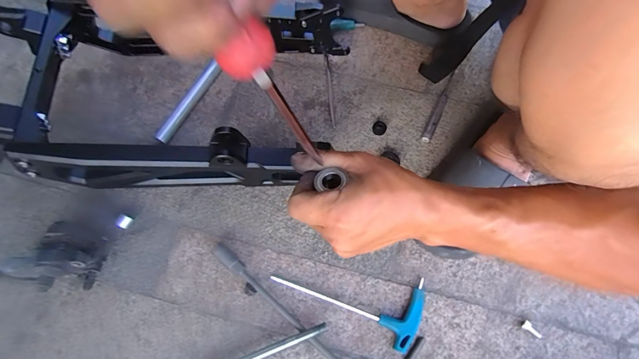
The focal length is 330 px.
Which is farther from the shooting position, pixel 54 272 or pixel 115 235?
pixel 115 235

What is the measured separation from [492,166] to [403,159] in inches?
4.92

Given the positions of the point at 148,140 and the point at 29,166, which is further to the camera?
the point at 148,140

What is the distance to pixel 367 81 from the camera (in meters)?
0.54

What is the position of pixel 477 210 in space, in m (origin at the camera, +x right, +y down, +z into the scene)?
(0.115, 0.023, 0.244)

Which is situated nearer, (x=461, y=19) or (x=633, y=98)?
(x=633, y=98)

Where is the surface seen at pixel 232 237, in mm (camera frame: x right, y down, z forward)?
(-121, 80, 464)

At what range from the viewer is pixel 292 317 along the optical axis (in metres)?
0.43

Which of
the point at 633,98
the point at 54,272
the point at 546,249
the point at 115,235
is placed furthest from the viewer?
the point at 115,235

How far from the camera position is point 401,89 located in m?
0.54

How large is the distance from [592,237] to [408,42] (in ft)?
1.44

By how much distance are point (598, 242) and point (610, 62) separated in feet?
0.52

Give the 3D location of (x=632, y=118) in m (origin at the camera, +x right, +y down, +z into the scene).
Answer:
(0.117, -0.023, 0.125)

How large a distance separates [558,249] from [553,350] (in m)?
0.27

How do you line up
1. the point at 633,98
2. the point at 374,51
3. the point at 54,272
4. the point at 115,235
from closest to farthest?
the point at 633,98 → the point at 54,272 → the point at 115,235 → the point at 374,51

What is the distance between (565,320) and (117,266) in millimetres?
594

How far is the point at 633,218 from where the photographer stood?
221 millimetres

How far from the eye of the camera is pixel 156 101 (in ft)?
1.73

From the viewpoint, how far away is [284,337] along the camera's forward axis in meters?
0.42

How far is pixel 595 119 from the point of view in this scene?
0.13 meters

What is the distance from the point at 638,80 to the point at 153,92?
56.6 centimetres

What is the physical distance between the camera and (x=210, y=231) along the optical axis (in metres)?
0.47

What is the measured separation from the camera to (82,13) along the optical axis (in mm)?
468
